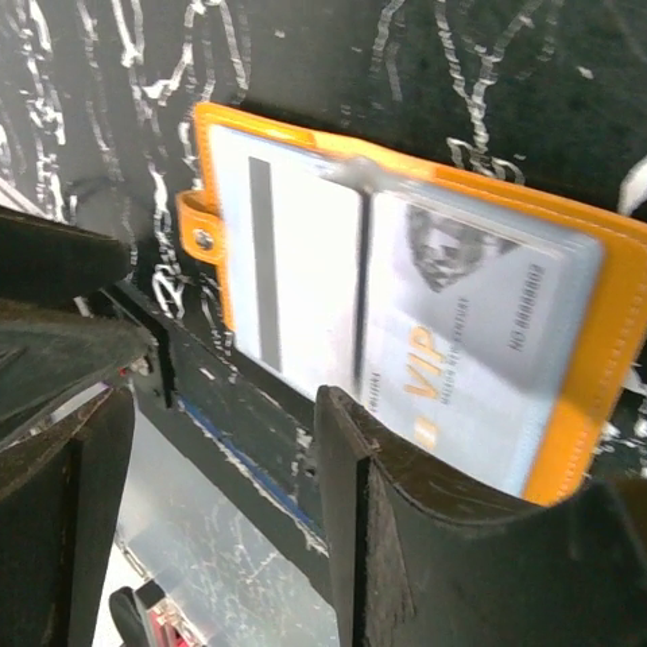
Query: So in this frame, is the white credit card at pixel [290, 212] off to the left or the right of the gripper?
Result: right
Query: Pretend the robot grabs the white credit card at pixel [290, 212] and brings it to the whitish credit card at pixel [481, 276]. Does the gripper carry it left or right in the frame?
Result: right
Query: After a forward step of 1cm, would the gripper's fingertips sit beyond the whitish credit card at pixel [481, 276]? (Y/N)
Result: N
